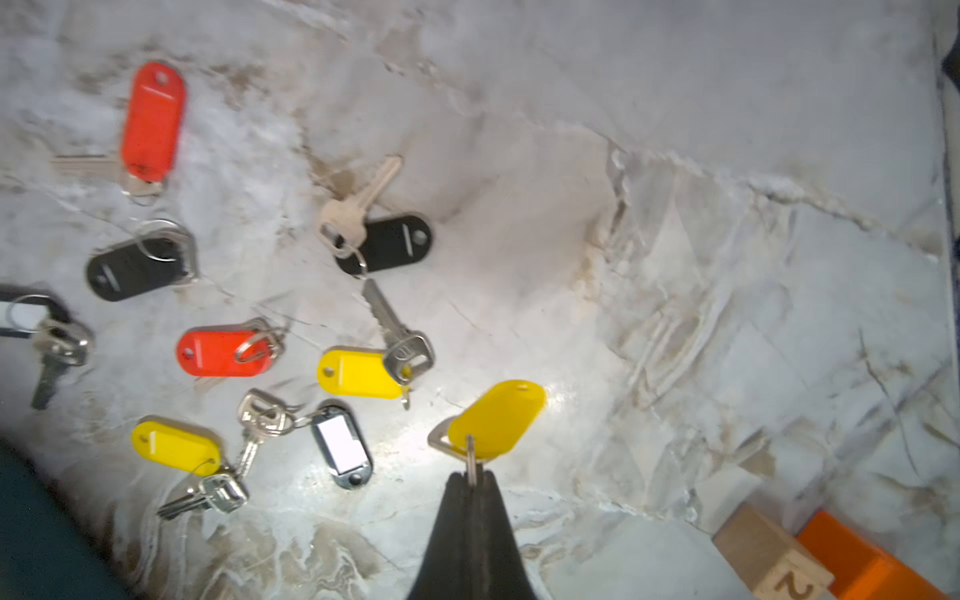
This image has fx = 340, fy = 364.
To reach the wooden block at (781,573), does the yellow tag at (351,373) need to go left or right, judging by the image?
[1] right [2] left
1

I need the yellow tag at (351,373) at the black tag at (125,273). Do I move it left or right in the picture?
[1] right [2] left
2

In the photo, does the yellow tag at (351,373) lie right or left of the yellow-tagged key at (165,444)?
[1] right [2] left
1

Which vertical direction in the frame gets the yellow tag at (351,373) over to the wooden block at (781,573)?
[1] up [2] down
2

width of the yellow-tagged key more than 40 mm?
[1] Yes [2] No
2

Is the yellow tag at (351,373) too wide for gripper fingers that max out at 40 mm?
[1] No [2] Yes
1

